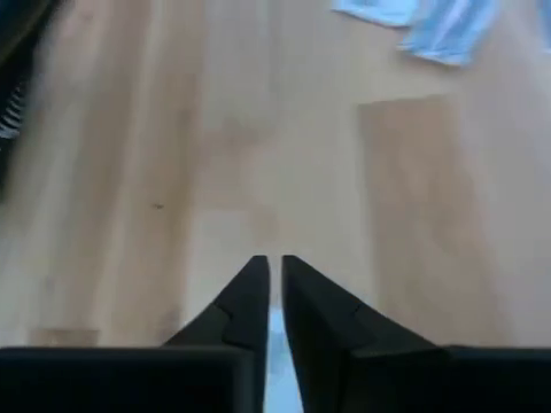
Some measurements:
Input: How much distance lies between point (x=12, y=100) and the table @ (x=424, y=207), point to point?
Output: about 25.6 cm
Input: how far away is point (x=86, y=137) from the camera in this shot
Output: about 22.7 cm
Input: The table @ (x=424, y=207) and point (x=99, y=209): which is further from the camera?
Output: point (x=99, y=209)
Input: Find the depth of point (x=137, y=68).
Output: about 24.6 cm
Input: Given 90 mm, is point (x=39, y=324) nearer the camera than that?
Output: no
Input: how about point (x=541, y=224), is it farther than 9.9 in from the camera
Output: no
